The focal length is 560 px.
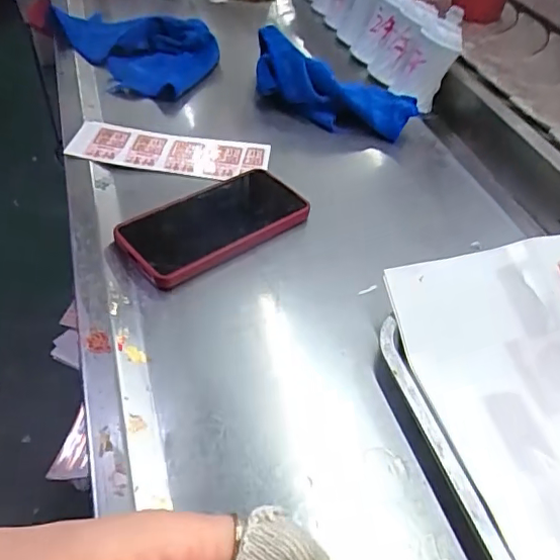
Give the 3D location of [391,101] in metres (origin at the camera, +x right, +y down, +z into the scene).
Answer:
(0.136, -0.217, 0.687)

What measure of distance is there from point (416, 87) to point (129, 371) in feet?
1.740

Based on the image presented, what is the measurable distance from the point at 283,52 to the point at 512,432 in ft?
1.617

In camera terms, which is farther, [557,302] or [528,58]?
[528,58]

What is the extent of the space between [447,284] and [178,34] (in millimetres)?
524

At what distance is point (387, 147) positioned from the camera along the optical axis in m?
0.682

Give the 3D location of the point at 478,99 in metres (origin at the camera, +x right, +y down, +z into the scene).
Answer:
(0.250, -0.227, 0.708)

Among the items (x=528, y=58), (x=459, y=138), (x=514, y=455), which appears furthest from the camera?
(x=528, y=58)

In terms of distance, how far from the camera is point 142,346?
41.8 centimetres

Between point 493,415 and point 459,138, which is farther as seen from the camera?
point 459,138

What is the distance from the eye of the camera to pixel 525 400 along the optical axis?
15.80 inches

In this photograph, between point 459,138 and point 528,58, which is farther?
point 528,58

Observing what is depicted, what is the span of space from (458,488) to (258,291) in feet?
0.700

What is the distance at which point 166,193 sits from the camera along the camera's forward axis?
1.756ft

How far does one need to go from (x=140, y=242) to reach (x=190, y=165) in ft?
0.454

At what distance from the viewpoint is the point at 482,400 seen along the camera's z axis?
1.308 ft

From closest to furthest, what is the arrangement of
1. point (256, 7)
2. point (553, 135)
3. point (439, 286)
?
point (439, 286) < point (553, 135) < point (256, 7)

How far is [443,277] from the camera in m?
0.445

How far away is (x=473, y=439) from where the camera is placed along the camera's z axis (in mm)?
386

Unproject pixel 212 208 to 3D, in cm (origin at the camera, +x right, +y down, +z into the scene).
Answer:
(-6.1, -6.5, 51.1)

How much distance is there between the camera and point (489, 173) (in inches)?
27.17

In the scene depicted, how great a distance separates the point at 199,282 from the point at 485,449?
250 mm

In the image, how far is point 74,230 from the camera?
48.0 cm
